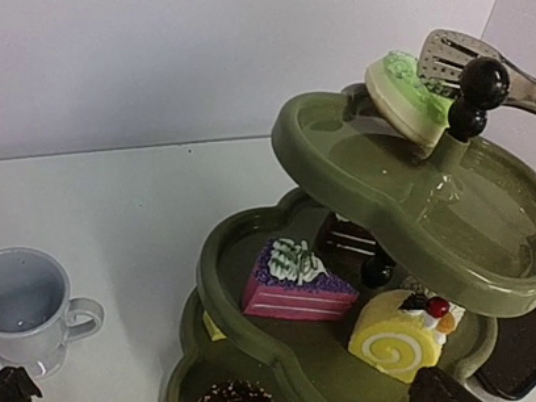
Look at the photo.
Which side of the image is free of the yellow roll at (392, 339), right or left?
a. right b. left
b
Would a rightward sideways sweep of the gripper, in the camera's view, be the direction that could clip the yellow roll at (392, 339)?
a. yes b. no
a
